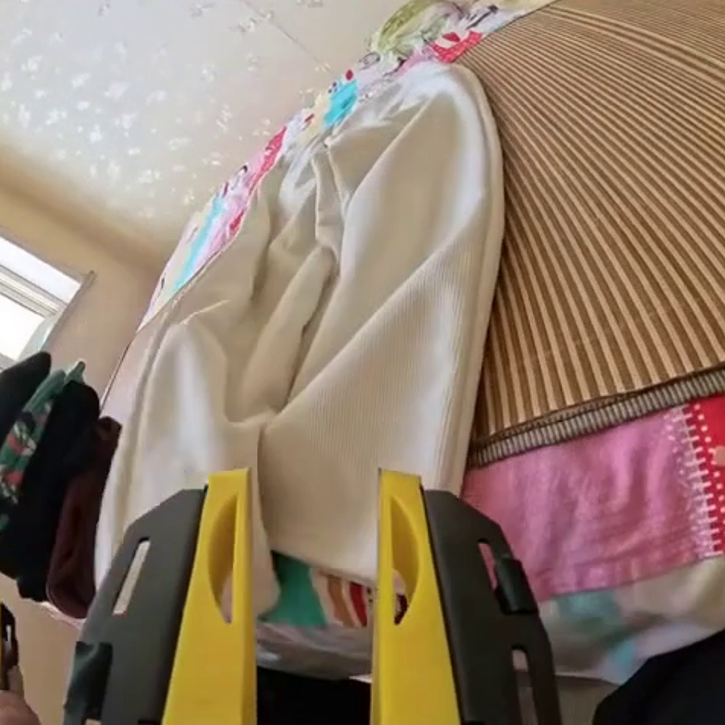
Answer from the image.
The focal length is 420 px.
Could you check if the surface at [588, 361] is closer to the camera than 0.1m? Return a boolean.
false
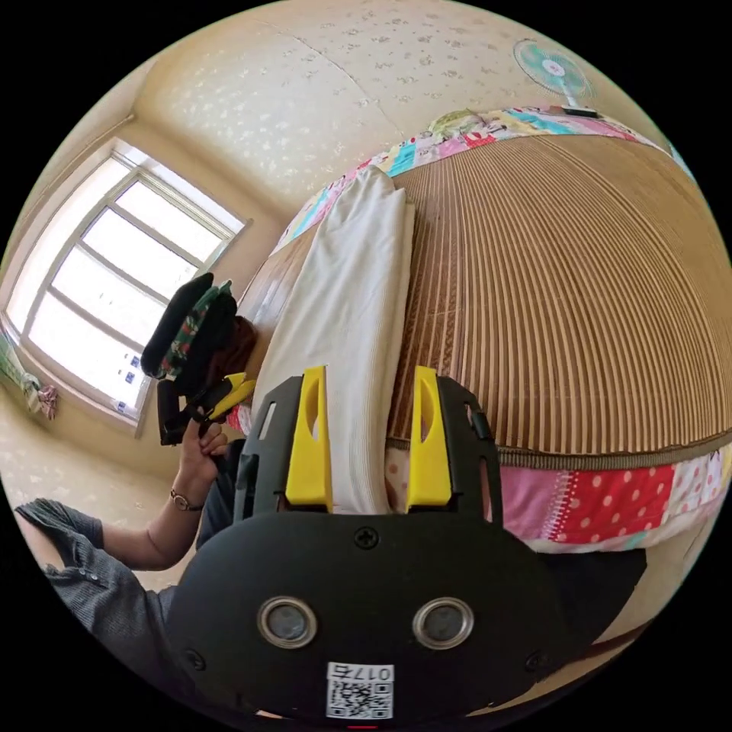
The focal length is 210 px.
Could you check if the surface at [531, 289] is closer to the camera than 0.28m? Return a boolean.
true
